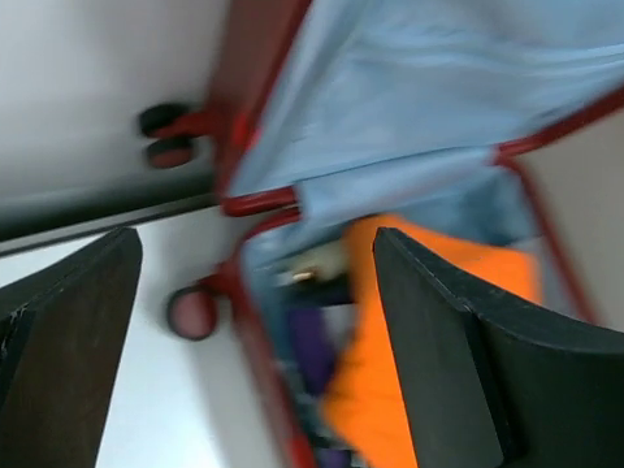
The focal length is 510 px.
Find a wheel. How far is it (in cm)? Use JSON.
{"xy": [191, 315], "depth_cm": 50.7}
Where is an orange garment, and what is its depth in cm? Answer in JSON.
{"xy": [363, 406], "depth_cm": 45.8}
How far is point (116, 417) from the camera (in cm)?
51.3
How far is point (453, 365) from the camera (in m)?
0.086
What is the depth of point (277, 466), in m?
0.538
